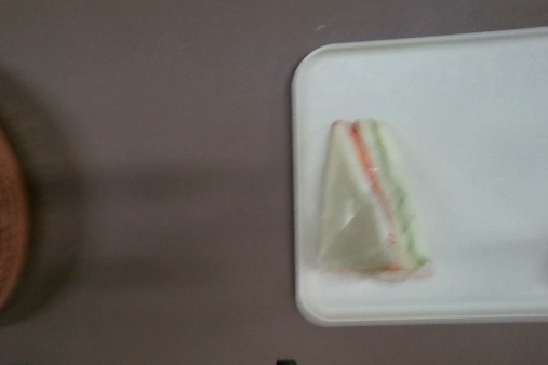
1. how big is the wedge sandwich lengthwise
Use meters. A rough figure will do.
0.15 m.
2. Measured side to side, is the wedge sandwich larger than 0.04 m? Return a boolean.
True
3. How far away from the viewer does the wedge sandwich sit (meters)? A rough figure will do.
0.40 m.
4. Guess how far the cream tray is from the lens. Use meters. A rough figure will do.
0.37 m.
5. distance from the wedge sandwich at (371, 201) to the cream tray at (472, 77) (meters)? A rough figure will do.
0.14 m.
